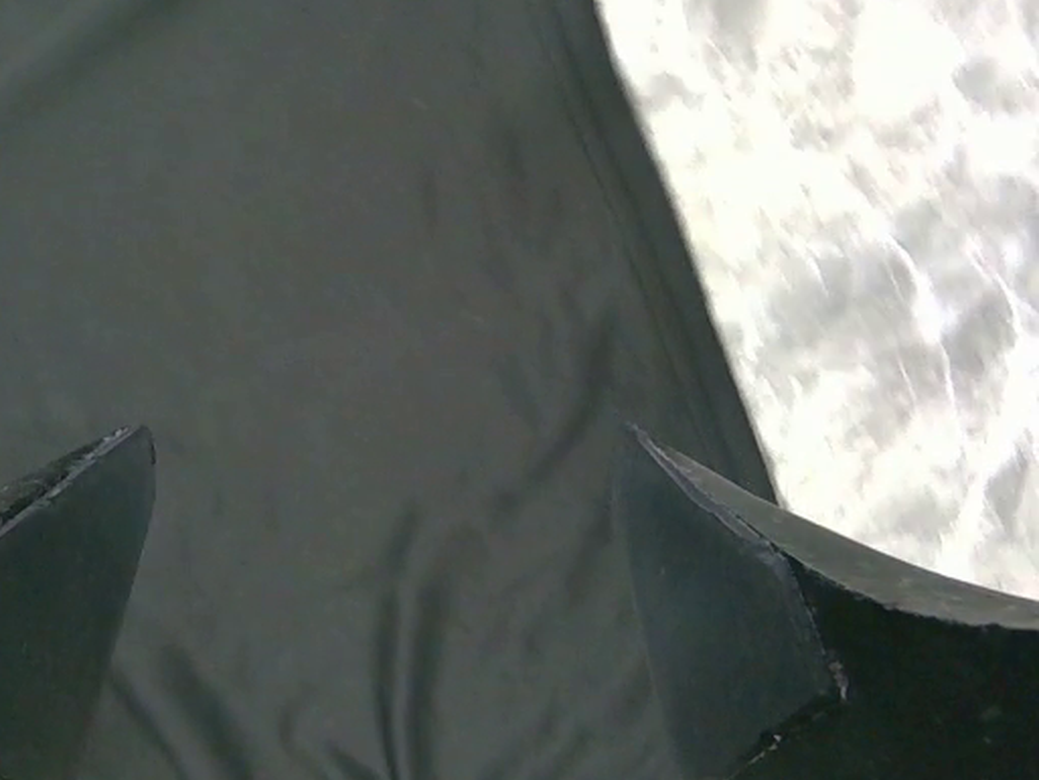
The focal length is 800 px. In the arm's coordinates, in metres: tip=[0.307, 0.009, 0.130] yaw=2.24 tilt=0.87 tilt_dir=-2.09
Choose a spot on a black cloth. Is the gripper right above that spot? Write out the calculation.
Black cloth: at (258, 163)
Spot straight below the gripper: (548, 376)
Error right in the image ≈ -0.108 m
Error up in the image ≈ 0.074 m
Image right, in the arm's axes = (cos(yaw), sin(yaw)) = (cos(2.24), sin(2.24)) = (-0.620, 0.784)
Image up, in the arm's axes = (-sin(yaw), cos(yaw)) = (-0.784, -0.620)
Move = error right × image right + error up × image up = -0.108 × (-0.620, 0.784) + 0.074 × (-0.784, -0.620) = (0.009, -0.131) m
Target = tip + move = (0.307, 0.009) + (0.009, -0.131) = (0.316, -0.122) m
Distance to move = √(0.009² + (-0.131)²) = 0.131 m
Lined up (within 0.02 m)? 0.131 ≥ 0.02, so no
